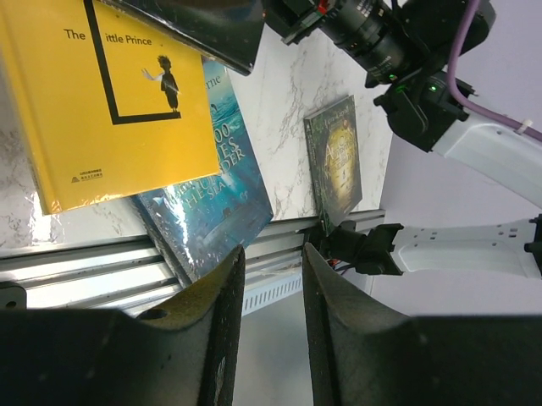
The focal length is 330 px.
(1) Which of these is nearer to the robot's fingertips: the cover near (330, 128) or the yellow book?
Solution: The yellow book
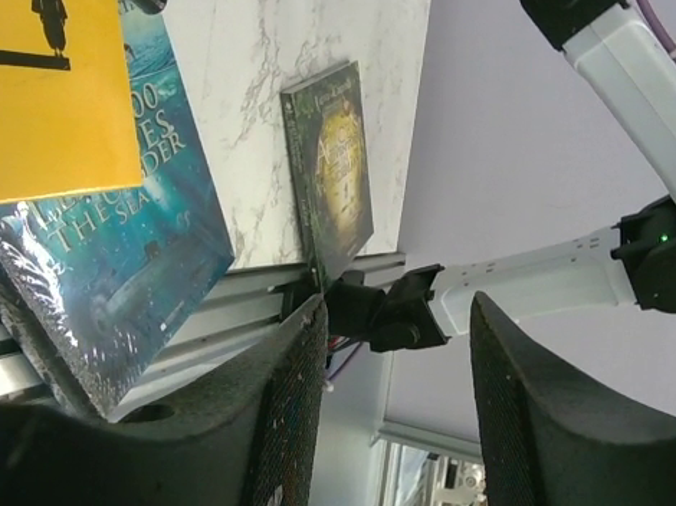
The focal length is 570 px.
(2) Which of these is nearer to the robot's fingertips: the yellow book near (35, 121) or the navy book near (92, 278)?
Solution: The yellow book
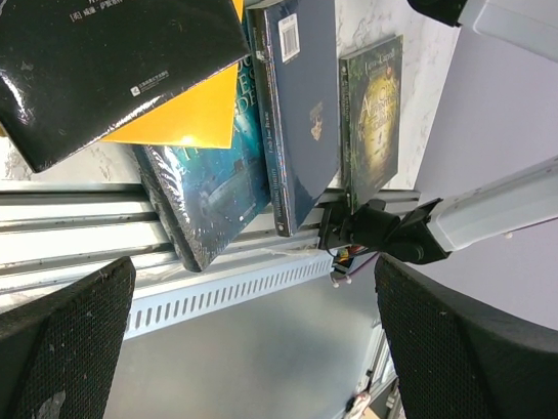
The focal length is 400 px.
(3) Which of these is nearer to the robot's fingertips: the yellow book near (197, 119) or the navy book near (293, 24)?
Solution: The yellow book
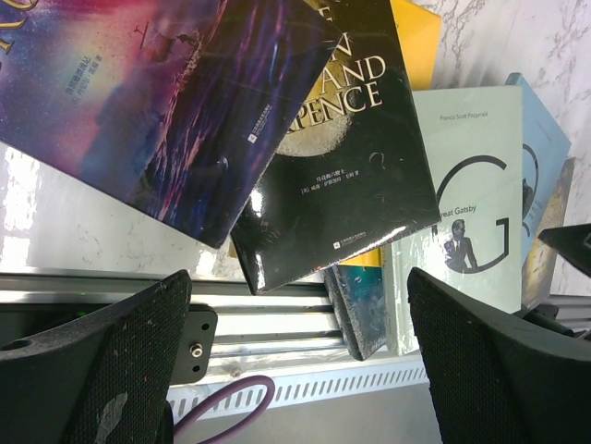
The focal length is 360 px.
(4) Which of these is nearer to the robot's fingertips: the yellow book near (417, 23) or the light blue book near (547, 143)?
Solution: The yellow book
